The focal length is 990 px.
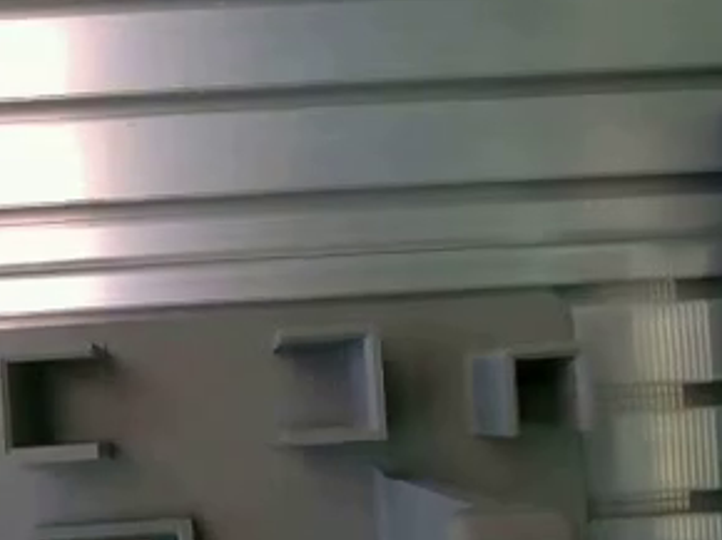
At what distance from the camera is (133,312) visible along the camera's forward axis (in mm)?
358

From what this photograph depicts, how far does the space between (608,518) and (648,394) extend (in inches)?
1.92

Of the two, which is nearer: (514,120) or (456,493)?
(456,493)

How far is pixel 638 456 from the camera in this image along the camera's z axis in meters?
0.38

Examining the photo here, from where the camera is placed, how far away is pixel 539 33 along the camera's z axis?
0.39 meters

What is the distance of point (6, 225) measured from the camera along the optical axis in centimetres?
35.6

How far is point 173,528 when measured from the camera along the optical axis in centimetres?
33.0

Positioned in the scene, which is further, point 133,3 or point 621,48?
point 621,48

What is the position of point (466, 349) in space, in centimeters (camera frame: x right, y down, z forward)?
(3.8, 3.0, 36.8)

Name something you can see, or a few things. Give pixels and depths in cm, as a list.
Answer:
- grey moulded holder (275,513): 34.8 cm

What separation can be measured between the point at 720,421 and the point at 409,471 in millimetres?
120

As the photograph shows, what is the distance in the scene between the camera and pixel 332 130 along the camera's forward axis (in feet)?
1.24

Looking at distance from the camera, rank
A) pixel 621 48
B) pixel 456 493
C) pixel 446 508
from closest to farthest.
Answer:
pixel 446 508, pixel 456 493, pixel 621 48

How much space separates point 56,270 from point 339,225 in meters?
0.11

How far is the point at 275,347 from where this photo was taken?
1.106ft

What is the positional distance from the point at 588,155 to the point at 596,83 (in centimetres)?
2.9

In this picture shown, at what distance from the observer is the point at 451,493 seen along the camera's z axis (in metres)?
0.27

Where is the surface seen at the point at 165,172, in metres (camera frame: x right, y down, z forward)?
(-0.072, -0.036, 0.365)
